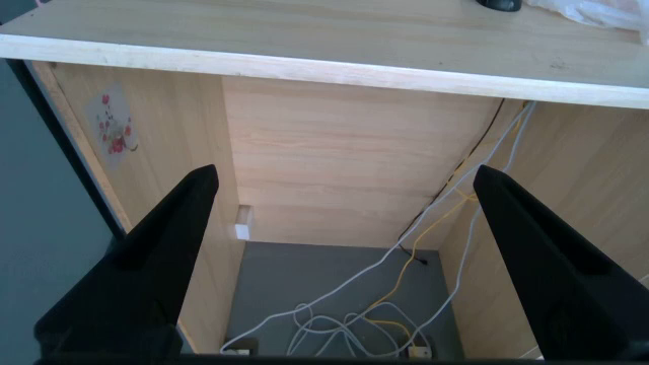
So which is further, pixel (x=178, y=164) or pixel (x=296, y=335)?
=> Pixel (x=296, y=335)
So which is further, pixel (x=422, y=245) or pixel (x=415, y=29)?
=> Pixel (x=422, y=245)
So which is further, pixel (x=459, y=222) or pixel (x=273, y=121)?
=> Pixel (x=459, y=222)
